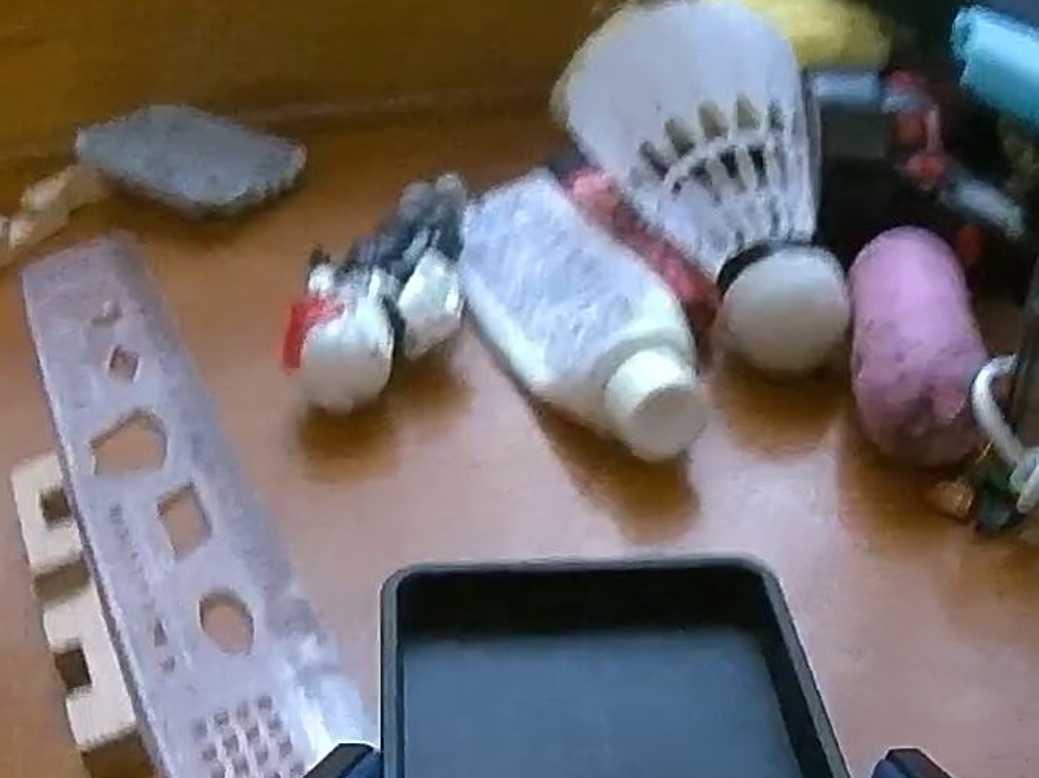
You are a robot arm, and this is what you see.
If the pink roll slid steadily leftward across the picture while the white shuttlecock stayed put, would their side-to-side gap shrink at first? yes
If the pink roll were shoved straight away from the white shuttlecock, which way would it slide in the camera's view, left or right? right
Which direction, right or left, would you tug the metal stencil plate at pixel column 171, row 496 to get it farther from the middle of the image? left
